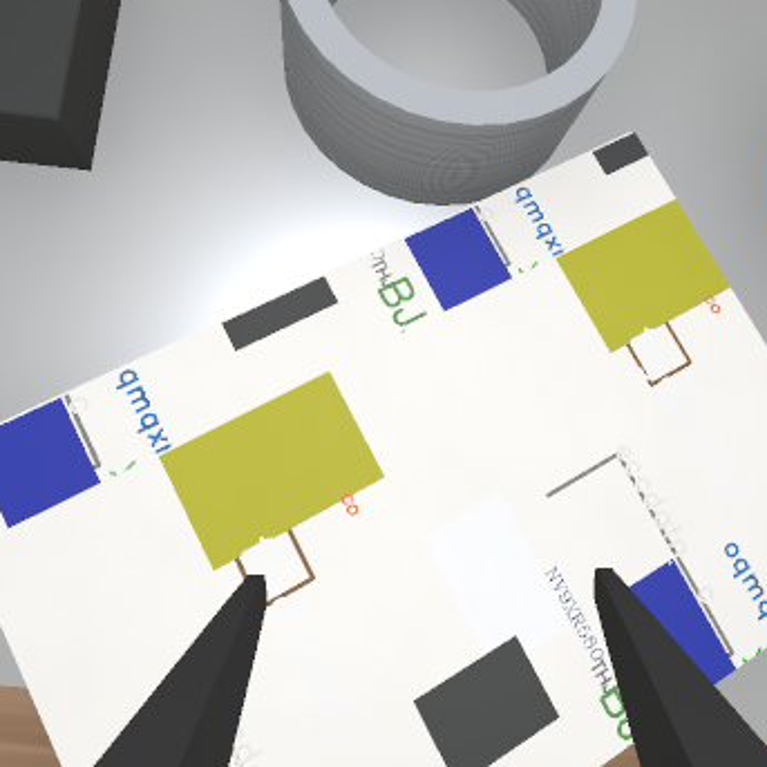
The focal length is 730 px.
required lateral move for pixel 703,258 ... right
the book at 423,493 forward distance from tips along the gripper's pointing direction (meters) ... 0.040
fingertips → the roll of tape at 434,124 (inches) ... 4.2
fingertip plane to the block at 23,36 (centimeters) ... 7.1
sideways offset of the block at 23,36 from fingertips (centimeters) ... left 10.2
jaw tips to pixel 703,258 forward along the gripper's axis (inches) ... 3.5
